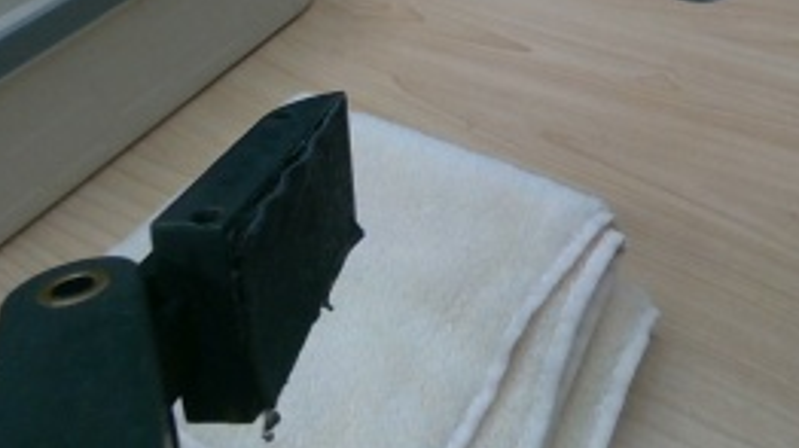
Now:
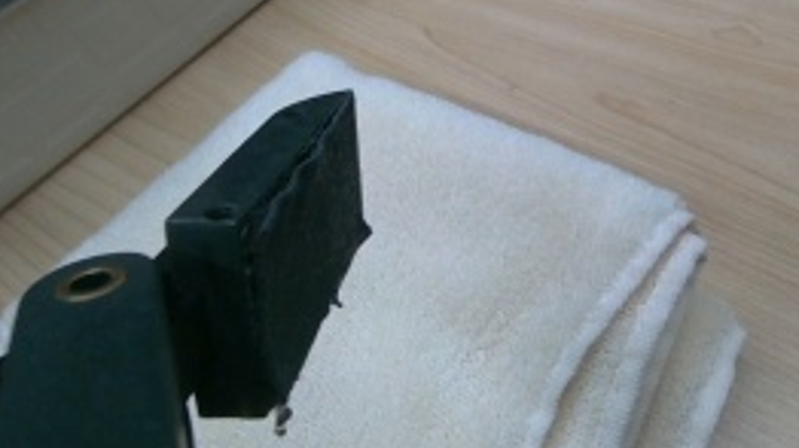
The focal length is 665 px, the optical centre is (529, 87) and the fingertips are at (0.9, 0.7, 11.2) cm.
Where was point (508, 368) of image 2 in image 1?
[470, 335]
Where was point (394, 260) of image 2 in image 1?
[378, 256]
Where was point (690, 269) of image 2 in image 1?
[611, 256]
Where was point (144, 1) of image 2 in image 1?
[149, 52]
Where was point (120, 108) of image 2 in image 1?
[121, 145]
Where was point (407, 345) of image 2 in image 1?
[389, 321]
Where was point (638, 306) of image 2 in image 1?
[571, 282]
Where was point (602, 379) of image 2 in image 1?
[543, 338]
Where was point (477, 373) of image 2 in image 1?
[445, 340]
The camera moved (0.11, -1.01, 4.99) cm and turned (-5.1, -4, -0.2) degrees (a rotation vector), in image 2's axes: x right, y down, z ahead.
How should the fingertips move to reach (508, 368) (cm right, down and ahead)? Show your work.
Same point in image 1: (470, 335)
Lens distortion: small
Corrected for the turn = (470, 335) rotated by (5.1, 4, 0.2) degrees = (517, 269)
Parallax in y = 269 - 368 = -99 px
Pixels from centre = 269 - 87 = 182 px
Depth = (focal length * move down - pixels from centre * move ahead) / parallax = (665 * (-1.01) - 182 * 4.99) / (-99) = (-671.65 - 908.18) / (-99) = -1579.83 / (-99) = 16.0 cm
Right of the camera = (x - centre x) * depth / focal length = (508 - 529) * 16.0 / 665 = -0.5 cm
Down from the camera = (y - centre y) * depth / focal length = (368 - 87) * 16.0 / 665 = 6.8 cm
Offset = (right, down, depth) - fingertips = (-0.5, 6.8, 16.0) - (0.9, 0.7, 11.2) = (-1.4, 6.1, 4.8) cm
Would the fingertips close on that exact spot? no
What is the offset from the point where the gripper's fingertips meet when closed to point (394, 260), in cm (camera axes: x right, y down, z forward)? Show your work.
Same point in image 1: (378, 256)
Lens distortion: small
Corrected for the turn = (378, 256) rotated by (5.1, 4, 0.2) degrees = (428, 192)
Parallax in y = 192 - 260 = -68 px
Pixels from centre = 192 - 87 = 105 px
Depth = (focal length * move down - pixels from centre * move ahead) / parallax = (665 * (-1.01) - 105 * 4.99) / (-68) = (-671.65 - 523.95) / (-68) = -1195.6 / (-68) = 17.6 cm
Right of the camera = (x - centre x) * depth / focal length = (394 - 529) * 17.6 / 665 = -3.6 cm
Down from the camera = (y - centre y) * depth / focal length = (260 - 87) * 17.6 / 665 = 4.6 cm
Offset = (right, down, depth) - fingertips = (-3.6, 4.6, 17.6) - (0.9, 0.7, 11.2) = (-4.5, 3.9, 6.4) cm
Would the fingertips close on that exact spot? no
